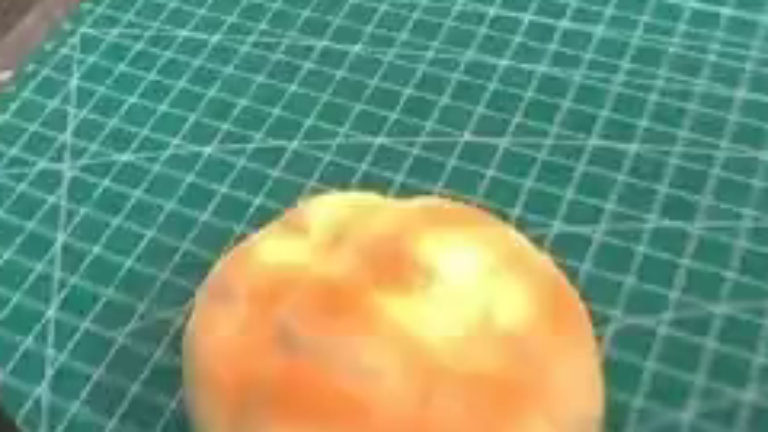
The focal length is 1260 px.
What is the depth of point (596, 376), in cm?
22.2
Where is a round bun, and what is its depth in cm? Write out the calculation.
Position in the image: (388, 356)
Endpoints: (187, 398), (603, 398)
Size in pixels = 603 - 187 = 416 px
Actual size ≈ 7.3 cm
Distance from the camera = focal length × actual size / size in pixels = 1260 × 7.3 / 416 = 22.1 cm
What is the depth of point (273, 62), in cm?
33.9
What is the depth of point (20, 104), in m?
0.34
